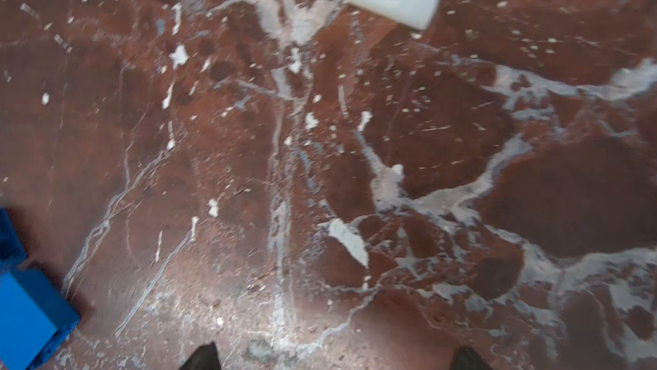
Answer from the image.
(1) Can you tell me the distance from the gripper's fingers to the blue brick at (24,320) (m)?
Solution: 0.176 metres
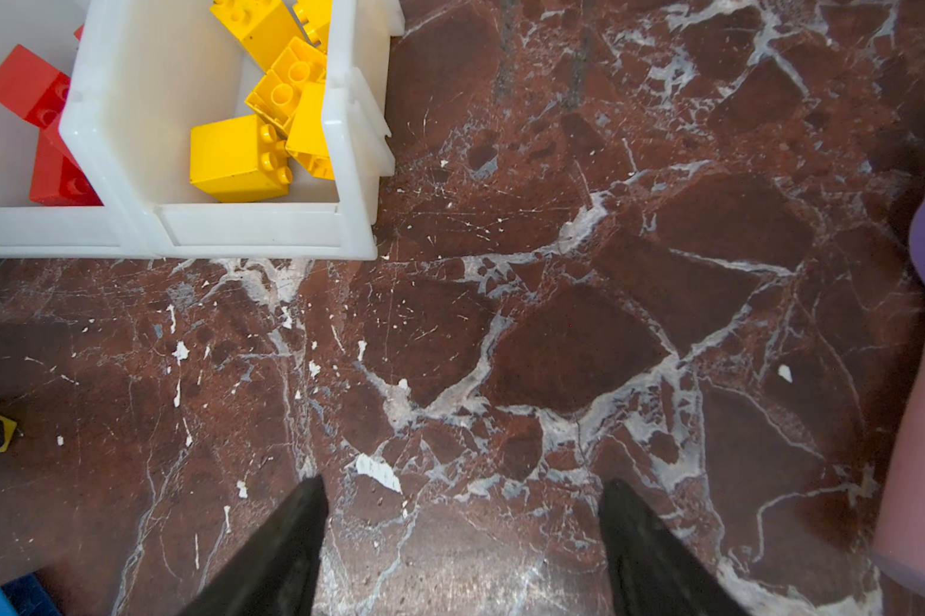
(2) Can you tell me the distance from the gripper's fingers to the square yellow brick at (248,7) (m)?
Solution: 0.256 metres
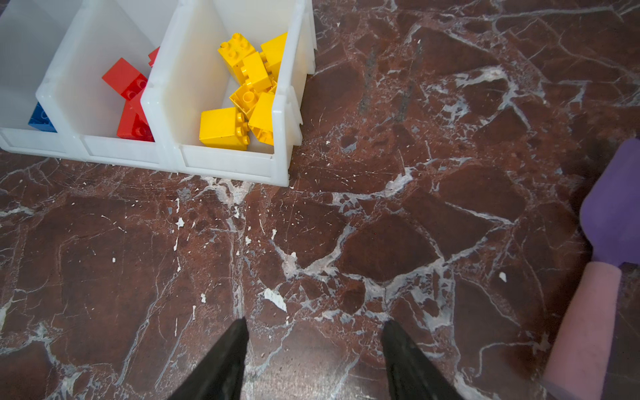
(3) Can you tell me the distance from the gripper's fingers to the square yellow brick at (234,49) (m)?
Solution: 0.271 metres
